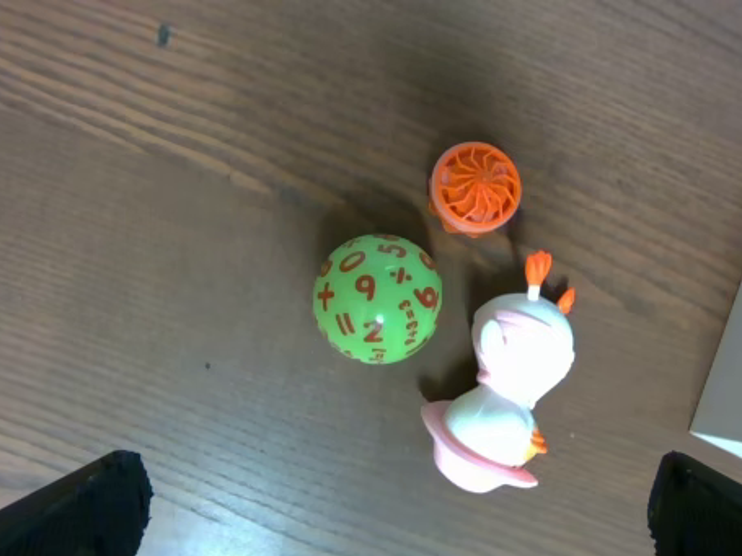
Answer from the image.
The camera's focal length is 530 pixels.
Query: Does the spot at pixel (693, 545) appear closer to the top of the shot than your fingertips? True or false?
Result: False.
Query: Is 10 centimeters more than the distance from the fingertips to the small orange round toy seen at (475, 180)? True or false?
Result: false
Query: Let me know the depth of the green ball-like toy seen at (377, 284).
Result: Its depth is about 24.2 centimeters.
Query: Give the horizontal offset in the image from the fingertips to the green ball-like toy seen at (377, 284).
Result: Around 0.5 centimeters left.
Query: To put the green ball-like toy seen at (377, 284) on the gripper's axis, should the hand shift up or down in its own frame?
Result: Go down.
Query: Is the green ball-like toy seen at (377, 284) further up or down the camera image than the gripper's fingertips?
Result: In the camera image, the green ball-like toy seen at (377, 284) appears further up.
